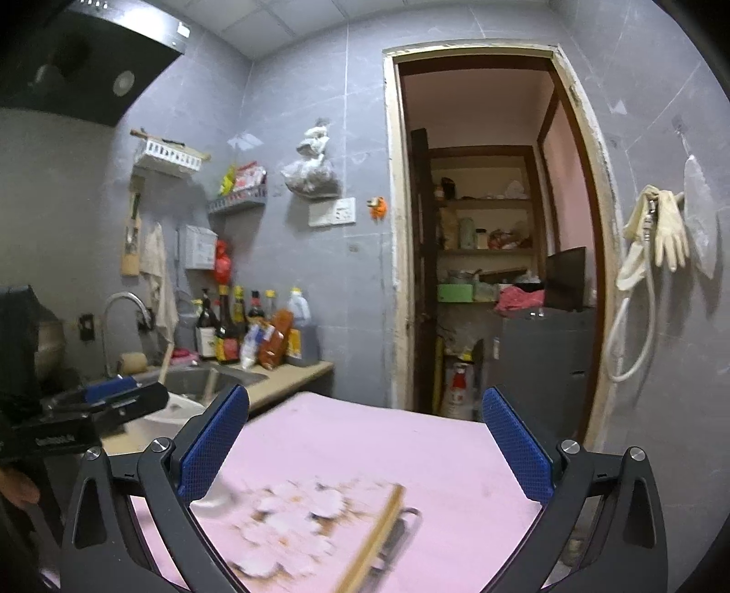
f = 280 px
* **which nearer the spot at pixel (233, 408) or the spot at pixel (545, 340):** The spot at pixel (233, 408)
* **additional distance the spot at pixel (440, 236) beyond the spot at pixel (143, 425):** 179.6 cm
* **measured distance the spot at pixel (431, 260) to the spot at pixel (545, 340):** 88.0 cm
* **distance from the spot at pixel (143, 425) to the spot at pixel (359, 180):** 87.8 cm
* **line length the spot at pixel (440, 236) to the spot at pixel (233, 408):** 209.1 cm
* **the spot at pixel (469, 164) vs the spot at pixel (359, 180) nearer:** The spot at pixel (359, 180)
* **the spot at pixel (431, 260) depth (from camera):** 168.6 cm
